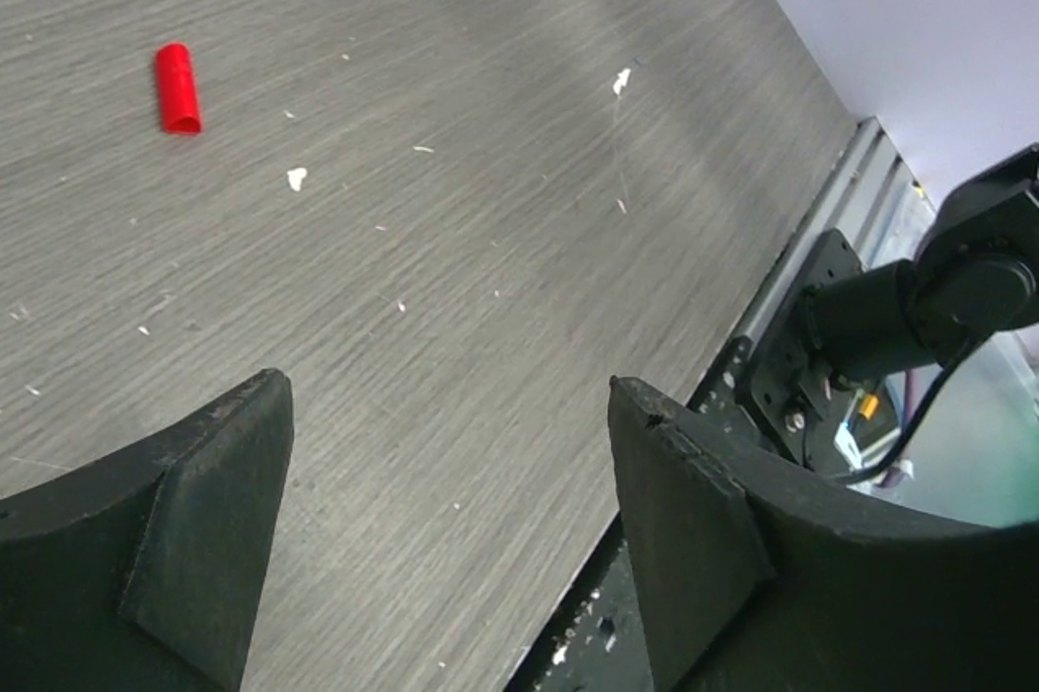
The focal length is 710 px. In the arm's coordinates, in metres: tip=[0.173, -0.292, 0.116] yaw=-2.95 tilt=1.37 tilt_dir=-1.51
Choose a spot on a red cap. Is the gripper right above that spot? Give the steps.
Red cap: at (175, 85)
Where the gripper would land: (275, 478)
Gap right in the picture: about -0.057 m
Gap up in the picture: about 0.124 m
Picture right, in the arm's axes = (cos(yaw), sin(yaw)) = (cos(-2.95), sin(-2.95)) = (-0.982, -0.190)
Picture up, in the arm's axes = (-sin(yaw), cos(yaw)) = (0.190, -0.982)
Move = gap right * picture right + gap up * picture up = -0.057 * (-0.982, -0.190) + 0.124 * (0.190, -0.982) = (0.080, -0.111) m
New position = tip + move = (0.173, -0.292) + (0.080, -0.111) = (0.253, -0.403) m
Length of the move = sqrt(0.080^2 + (-0.111)^2) = 0.137 m
Lined up (within 0.02 m)? 0.137 >= 0.02, so no
